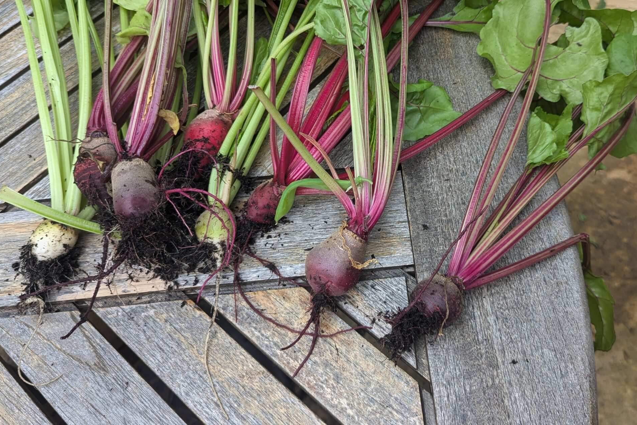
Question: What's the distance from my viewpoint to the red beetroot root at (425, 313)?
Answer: 418 millimetres

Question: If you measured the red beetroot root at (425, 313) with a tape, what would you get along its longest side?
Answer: 69 millimetres

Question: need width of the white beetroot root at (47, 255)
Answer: 42 millimetres

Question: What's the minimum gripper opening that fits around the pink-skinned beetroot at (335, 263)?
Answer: 51 millimetres

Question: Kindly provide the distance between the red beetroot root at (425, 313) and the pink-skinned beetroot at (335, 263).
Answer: 71 millimetres

